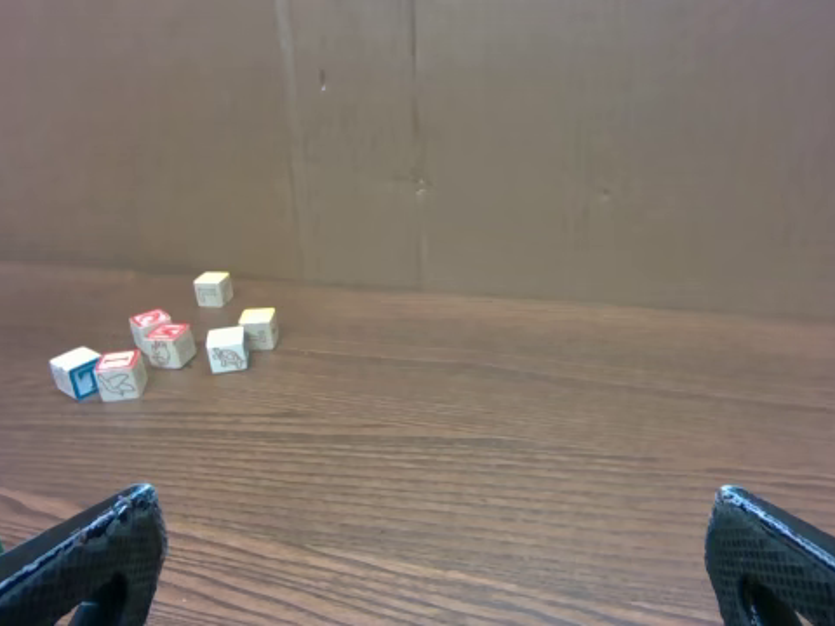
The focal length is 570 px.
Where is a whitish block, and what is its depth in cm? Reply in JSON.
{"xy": [72, 366], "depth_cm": 45.6}
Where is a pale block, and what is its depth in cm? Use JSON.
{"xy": [120, 367], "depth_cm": 45.3}
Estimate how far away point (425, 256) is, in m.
0.637
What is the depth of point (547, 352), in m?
0.518
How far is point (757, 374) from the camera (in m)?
0.476
